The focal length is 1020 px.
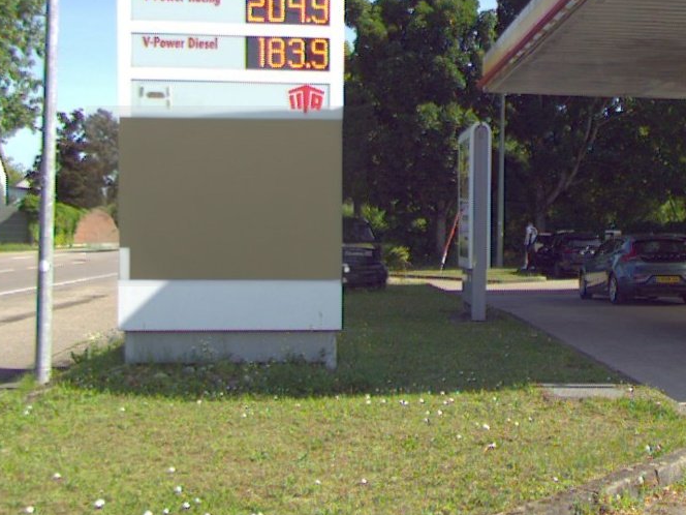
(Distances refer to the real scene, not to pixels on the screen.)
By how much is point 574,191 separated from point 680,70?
2373 cm

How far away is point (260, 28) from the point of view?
9353 millimetres

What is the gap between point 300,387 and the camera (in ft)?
24.7

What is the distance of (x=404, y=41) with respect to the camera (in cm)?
3902

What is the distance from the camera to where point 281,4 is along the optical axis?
30.8ft

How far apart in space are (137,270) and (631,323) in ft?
21.2

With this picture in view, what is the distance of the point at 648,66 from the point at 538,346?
601 inches

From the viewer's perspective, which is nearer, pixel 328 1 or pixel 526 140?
pixel 328 1

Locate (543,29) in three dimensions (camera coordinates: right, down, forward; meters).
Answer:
(3.81, -4.14, 18.89)

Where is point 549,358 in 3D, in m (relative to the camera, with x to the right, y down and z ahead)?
(1.77, 0.83, 8.58)

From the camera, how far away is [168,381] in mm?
7938

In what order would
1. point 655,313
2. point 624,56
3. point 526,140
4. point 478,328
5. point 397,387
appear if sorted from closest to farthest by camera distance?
point 397,387, point 478,328, point 655,313, point 624,56, point 526,140

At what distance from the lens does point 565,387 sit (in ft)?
24.4

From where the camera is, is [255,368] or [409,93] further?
[409,93]

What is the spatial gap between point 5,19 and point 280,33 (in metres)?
61.5

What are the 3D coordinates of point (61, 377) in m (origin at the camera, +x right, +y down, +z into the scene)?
(-2.09, 0.87, 8.06)

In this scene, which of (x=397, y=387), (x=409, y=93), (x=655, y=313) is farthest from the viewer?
(x=409, y=93)

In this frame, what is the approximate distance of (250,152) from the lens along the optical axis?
9501 mm

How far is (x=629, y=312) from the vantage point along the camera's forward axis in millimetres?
14013

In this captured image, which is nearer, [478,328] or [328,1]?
[328,1]

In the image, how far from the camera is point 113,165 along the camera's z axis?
31.0ft

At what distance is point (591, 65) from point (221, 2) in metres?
15.3

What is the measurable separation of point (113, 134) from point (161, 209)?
759 mm
